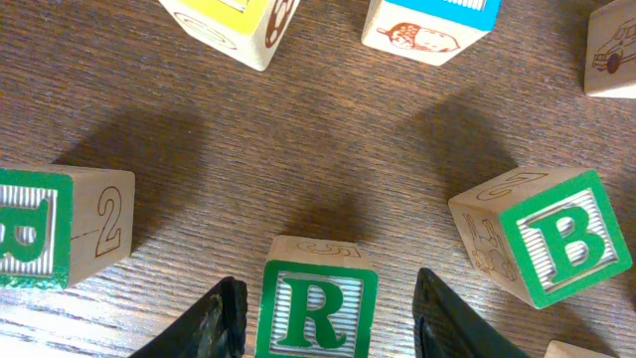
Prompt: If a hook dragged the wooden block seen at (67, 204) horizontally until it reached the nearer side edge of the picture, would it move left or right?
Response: Left.

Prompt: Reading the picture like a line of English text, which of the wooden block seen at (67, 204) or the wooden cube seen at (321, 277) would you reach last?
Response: The wooden cube.

